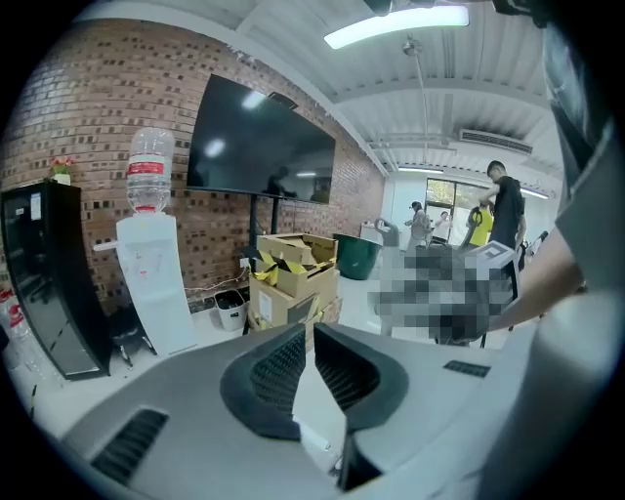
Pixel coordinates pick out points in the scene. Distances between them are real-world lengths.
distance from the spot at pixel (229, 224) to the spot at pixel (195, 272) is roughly 0.5 metres
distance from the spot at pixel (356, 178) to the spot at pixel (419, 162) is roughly 2.8 metres
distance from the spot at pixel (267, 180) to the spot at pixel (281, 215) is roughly 0.7 metres
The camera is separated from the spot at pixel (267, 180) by 1.0 metres.
